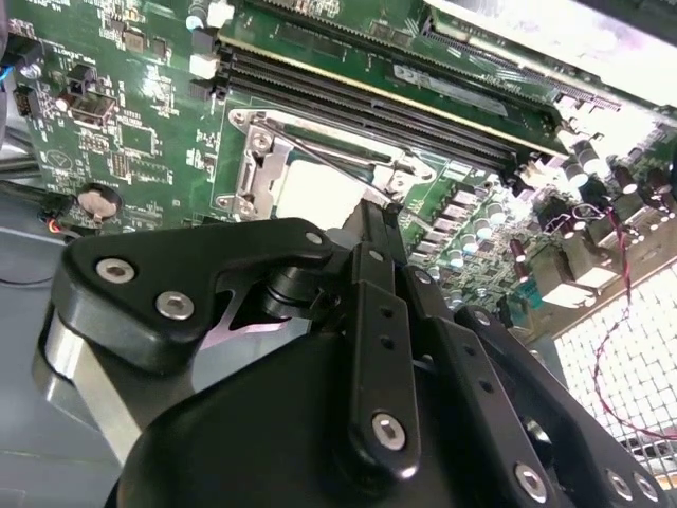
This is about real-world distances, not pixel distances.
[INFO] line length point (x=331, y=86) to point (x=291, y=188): 5.7 cm
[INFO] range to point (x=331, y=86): 17.0 cm
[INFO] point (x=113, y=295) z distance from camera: 6.8 cm
